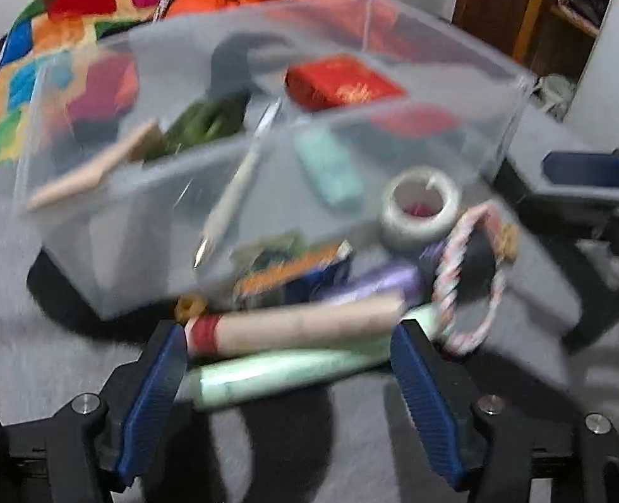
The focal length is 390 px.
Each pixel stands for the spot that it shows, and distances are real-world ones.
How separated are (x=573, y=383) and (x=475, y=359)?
0.183 feet

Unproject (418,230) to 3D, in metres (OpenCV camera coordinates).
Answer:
(0.050, -0.009, 0.172)

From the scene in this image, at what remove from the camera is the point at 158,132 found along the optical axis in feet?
0.625

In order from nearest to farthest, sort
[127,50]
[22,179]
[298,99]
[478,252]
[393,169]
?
[22,179] < [478,252] < [393,169] < [127,50] < [298,99]

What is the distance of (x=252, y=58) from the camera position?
26.0 cm

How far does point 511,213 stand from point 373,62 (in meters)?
0.171

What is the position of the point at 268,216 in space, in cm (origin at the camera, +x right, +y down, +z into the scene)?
(-1.7, -1.5, 16.6)

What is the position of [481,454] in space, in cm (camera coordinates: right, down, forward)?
(3.6, 4.2, 6.6)

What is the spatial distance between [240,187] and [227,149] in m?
0.020

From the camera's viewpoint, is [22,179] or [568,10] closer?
[22,179]

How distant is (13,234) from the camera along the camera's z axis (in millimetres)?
184

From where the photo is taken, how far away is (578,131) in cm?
112.3

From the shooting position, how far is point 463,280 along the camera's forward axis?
161mm

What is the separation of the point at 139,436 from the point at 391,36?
302mm

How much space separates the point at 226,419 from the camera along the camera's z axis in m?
0.136

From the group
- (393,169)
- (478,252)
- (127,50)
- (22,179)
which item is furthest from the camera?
(127,50)

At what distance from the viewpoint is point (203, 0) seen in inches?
18.19

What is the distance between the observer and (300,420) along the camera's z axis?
138 millimetres

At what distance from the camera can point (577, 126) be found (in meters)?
1.122

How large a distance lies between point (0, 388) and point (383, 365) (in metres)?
0.175

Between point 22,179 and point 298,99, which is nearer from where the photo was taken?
point 22,179

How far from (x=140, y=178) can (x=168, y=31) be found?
0.523ft
